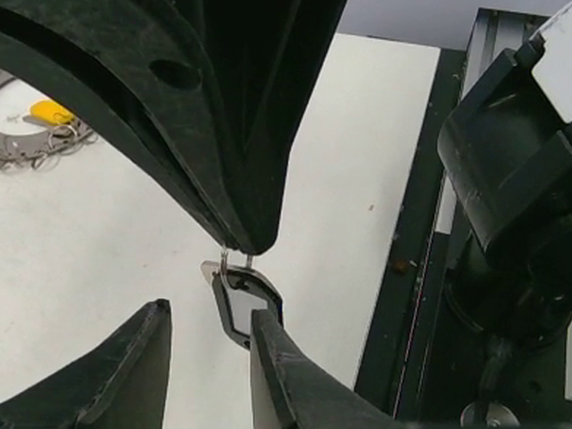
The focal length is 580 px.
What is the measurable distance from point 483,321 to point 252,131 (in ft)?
0.780

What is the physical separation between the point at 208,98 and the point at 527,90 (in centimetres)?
18.6

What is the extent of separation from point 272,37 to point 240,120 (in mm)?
19

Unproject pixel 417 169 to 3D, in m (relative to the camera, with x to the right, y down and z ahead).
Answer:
(0.093, -0.032, 0.424)

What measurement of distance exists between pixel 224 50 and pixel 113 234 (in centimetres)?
28.7

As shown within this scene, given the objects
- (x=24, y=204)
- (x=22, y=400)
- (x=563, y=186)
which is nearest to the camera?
(x=22, y=400)

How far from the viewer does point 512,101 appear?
0.246 m

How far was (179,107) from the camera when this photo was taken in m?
0.101

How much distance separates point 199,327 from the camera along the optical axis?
1.103 ft

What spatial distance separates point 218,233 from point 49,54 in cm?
7.0

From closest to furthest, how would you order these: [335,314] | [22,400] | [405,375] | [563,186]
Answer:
1. [22,400]
2. [563,186]
3. [405,375]
4. [335,314]

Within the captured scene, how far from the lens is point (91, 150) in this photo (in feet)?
1.423

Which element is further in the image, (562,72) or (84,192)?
(84,192)

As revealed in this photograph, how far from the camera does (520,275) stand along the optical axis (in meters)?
0.272

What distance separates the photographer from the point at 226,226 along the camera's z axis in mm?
147

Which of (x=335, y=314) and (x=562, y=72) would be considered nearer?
(x=562, y=72)

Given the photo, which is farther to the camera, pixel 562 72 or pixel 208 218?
pixel 562 72

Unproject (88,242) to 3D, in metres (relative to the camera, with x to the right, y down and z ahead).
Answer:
(-0.133, 0.019, 0.377)

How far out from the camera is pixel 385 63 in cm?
50.1

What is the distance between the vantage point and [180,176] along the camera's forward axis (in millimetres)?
132

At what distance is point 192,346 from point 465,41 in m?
0.395

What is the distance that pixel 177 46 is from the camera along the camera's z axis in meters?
0.081

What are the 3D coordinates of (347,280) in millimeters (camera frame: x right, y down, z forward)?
(37, 41, 360)
